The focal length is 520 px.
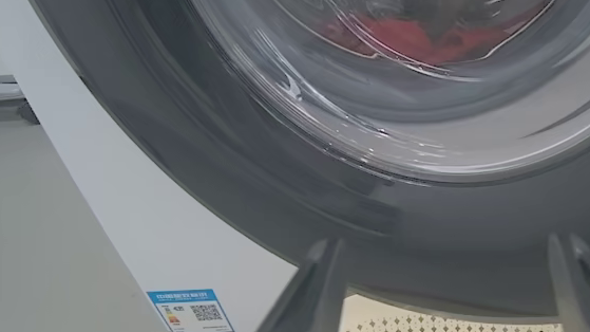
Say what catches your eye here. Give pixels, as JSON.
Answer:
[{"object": "red clothes", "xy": [450, 41]}]

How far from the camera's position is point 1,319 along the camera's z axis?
619 mm

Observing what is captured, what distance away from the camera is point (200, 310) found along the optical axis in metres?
0.513

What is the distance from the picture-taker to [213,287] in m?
0.493

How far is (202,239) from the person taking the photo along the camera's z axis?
46.2 cm

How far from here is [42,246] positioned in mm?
699

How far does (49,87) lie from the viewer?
0.407m
